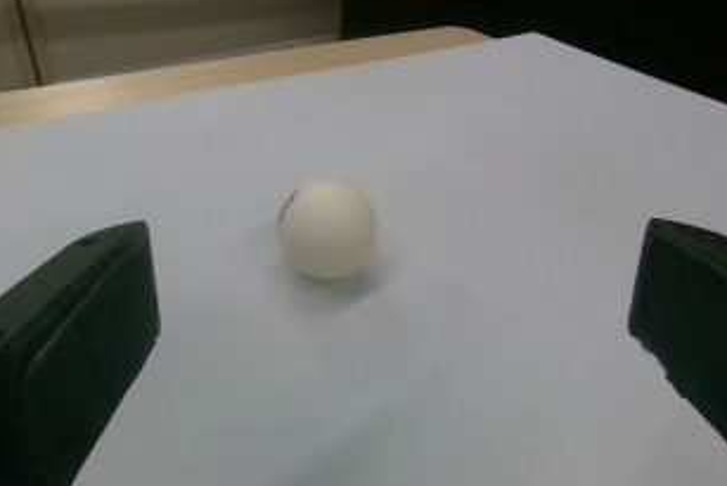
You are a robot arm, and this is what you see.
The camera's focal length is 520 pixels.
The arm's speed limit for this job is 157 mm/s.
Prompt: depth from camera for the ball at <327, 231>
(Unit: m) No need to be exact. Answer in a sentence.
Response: It's about 0.19 meters away.

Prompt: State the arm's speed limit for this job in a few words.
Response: 157 mm/s

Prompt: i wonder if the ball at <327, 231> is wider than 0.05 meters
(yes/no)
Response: No.

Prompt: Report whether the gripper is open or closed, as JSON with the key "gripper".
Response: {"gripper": "open"}

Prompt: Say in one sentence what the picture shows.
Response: A small white ball with a dark marking rests on a white sheet on a table, with two dark gripper fingers at the sides of the view.

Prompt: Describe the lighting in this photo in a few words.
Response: Dim, with soft shadows

